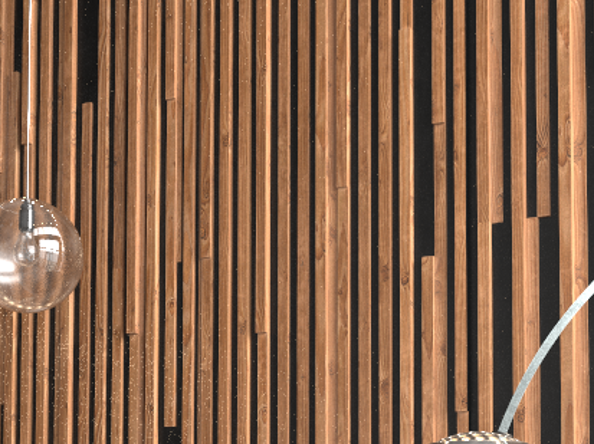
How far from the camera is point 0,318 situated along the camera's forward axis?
5441 millimetres

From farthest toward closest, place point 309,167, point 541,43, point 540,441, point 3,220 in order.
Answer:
1. point 309,167
2. point 541,43
3. point 540,441
4. point 3,220

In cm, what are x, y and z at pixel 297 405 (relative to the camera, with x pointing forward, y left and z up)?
(469, 0, -68)

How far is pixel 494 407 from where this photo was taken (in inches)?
171

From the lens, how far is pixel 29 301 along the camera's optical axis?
2.64 metres

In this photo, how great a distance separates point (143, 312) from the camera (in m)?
5.10

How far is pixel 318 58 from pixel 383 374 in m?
1.24

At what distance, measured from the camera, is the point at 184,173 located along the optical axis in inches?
203

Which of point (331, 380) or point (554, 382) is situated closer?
point (554, 382)

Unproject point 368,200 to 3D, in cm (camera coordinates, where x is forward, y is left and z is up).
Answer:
(474, -26, 7)

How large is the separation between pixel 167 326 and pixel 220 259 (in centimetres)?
35

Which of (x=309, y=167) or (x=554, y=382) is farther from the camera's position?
(x=309, y=167)

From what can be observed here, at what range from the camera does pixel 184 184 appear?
5139 millimetres

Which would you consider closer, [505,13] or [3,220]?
[3,220]

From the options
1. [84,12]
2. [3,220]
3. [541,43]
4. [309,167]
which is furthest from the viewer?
[84,12]

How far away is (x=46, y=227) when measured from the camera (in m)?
2.63

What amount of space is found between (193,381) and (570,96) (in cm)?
176

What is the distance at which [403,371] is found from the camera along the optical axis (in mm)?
4492

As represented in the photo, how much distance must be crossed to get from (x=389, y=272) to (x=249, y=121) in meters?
0.88

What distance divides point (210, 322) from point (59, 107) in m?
1.24

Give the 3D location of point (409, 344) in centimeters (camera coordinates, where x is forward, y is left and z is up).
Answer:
(451, -40, -43)

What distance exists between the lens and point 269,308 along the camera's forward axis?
484 centimetres

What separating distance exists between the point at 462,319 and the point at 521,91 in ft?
2.66
